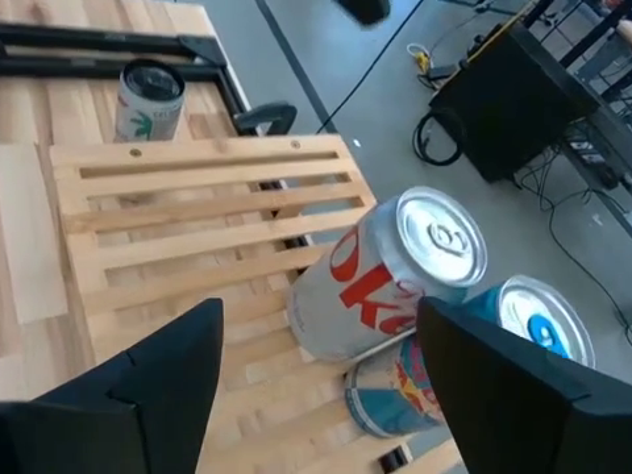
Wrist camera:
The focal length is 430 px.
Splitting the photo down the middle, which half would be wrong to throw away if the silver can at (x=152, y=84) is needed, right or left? left
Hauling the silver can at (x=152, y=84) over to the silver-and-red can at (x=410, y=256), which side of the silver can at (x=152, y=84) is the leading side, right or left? right
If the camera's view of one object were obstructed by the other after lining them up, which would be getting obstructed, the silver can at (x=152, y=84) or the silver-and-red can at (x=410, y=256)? the silver can
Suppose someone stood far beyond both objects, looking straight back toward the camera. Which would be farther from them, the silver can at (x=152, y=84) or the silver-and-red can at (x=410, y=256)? the silver-and-red can
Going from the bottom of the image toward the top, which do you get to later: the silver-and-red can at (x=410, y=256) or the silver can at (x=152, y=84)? the silver can
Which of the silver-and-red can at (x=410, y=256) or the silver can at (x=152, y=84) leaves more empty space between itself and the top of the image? the silver-and-red can
